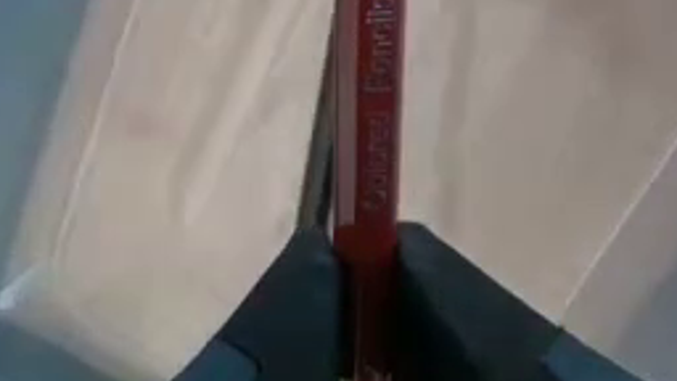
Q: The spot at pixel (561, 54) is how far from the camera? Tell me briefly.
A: From where the picture was taken, the spot at pixel (561, 54) is about 183mm away.
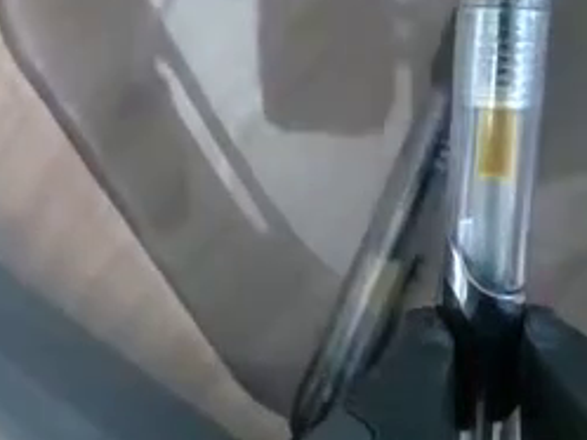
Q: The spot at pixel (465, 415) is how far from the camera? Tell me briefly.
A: From where the picture was taken, the spot at pixel (465, 415) is about 96mm away.
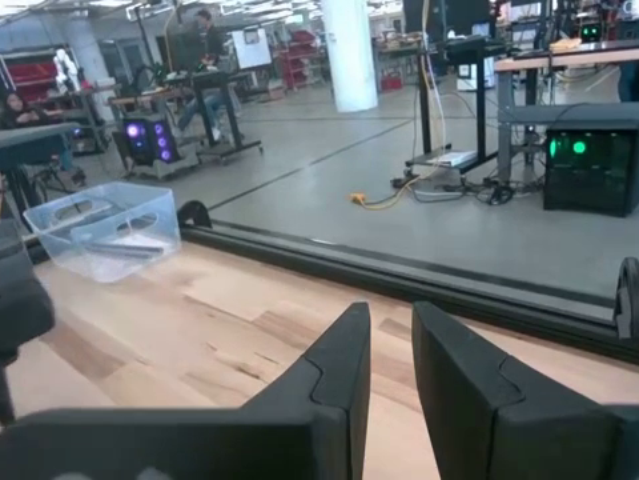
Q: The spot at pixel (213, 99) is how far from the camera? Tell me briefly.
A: From where the picture was taken, the spot at pixel (213, 99) is about 4335mm away.
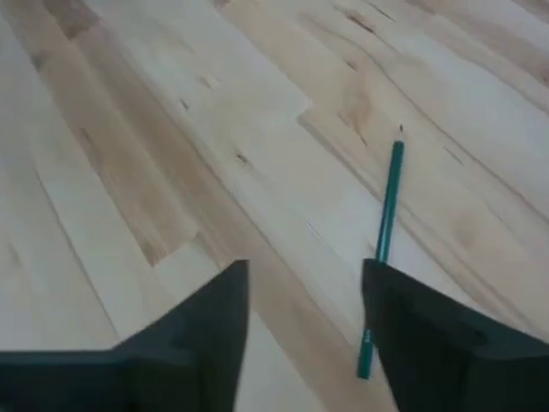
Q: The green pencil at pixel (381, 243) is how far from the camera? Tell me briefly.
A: From where the picture was taken, the green pencil at pixel (381, 243) is about 248mm away.
